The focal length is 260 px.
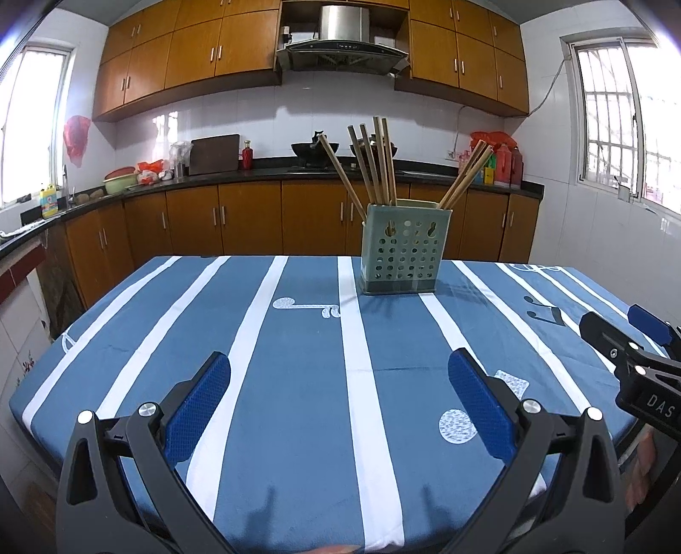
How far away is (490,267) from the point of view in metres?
0.557

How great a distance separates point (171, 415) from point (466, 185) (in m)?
0.413

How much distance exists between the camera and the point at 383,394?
23.4cm

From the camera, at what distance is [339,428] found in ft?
0.647

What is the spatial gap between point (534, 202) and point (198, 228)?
7.963 ft

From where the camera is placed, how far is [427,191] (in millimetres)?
1506

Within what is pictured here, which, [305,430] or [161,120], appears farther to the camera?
[161,120]

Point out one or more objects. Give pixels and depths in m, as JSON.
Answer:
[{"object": "table", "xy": [298, 384], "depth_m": 0.243}]

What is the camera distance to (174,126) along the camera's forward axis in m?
1.603

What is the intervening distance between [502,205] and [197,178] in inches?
82.59

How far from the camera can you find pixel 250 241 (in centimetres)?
151.9

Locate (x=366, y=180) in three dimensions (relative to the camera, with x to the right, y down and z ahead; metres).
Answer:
(0.036, -0.127, 0.333)

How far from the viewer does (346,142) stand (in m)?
1.845

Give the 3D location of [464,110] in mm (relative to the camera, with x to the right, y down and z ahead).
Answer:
(1101, -1457, 1776)

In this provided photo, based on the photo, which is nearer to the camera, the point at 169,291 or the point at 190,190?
the point at 169,291

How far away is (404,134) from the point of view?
1.849 m

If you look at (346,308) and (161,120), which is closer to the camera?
(346,308)

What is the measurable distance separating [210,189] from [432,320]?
1455 millimetres
